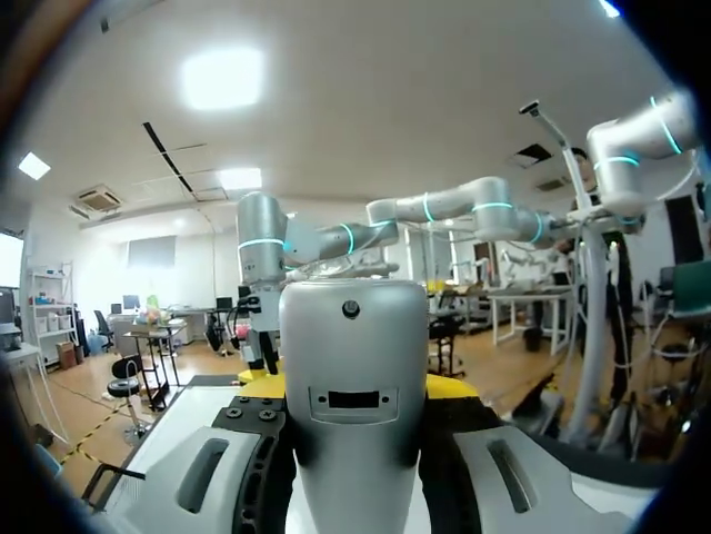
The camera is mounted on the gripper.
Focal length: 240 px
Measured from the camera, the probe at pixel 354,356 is 0.07m away.
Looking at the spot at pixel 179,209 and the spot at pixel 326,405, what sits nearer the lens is the spot at pixel 326,405.
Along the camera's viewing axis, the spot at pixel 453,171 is 3.13m out.
